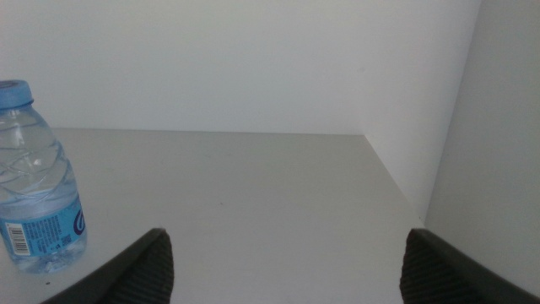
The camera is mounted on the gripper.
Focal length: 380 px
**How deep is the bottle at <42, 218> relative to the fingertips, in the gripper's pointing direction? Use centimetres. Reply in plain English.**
The approach depth from the fingertips to the bottle at <42, 218> is about 17.1 centimetres.

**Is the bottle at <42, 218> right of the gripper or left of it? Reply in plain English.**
For alignment with the bottle at <42, 218>, the direction of travel is left.

